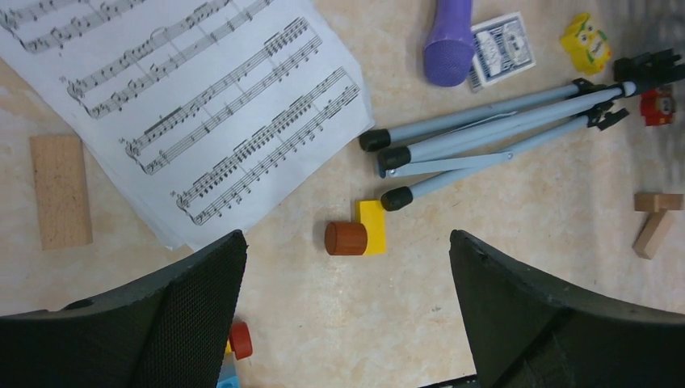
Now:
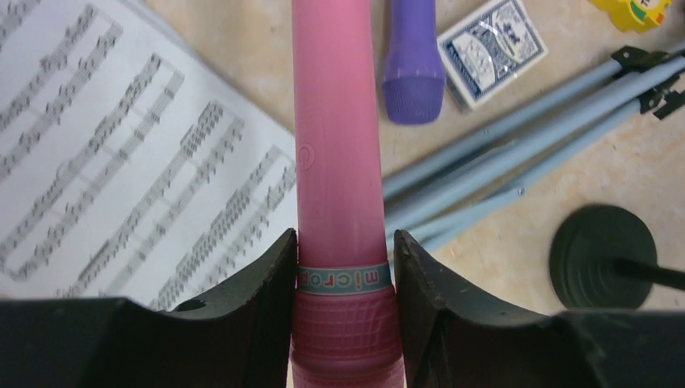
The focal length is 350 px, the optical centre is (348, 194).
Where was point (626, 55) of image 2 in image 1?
[582, 83]
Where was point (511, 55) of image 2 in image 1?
[513, 57]
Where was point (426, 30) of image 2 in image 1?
[465, 15]
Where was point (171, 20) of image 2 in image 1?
out of view
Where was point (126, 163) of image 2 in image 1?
[214, 45]
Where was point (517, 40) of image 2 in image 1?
[517, 48]
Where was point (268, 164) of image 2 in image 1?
[333, 81]
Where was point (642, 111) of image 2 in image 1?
[588, 126]
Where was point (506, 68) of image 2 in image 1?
[508, 65]
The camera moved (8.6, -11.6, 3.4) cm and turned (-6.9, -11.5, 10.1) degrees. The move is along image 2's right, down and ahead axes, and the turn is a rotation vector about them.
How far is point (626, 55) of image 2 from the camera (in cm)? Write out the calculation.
Match in image 1: (582, 83)
Lens distortion: small
With the camera's turn undone = (582, 83) rotated by (6.9, 11.5, -10.1) degrees = (686, -48)
Shift in y = -48 - 55 = -103 px
Pixels from centre = -48 - 194 = -242 px
Depth = (focal length · move down - pixels from centre · move ahead) / shift = (350 · (-11.6) - (-242) · 3.4) / (-103) = (-4060 - (-822.8)) / (-103) = -3237.2 / (-103) = 31.4 cm
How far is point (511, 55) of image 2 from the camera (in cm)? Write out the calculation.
Match in image 1: (513, 57)
Lens distortion: small
With the camera's turn undone = (513, 57) rotated by (6.9, 11.5, -10.1) degrees = (587, -55)
Shift in y = -55 - 55 = -110 px
Pixels from centre = -55 - 194 = -249 px
Depth = (focal length · move down - pixels from centre · move ahead) / shift = (350 · (-11.6) - (-249) · 3.4) / (-110) = (-4060 - (-846.6)) / (-110) = -3213.4 / (-110) = 29.2 cm
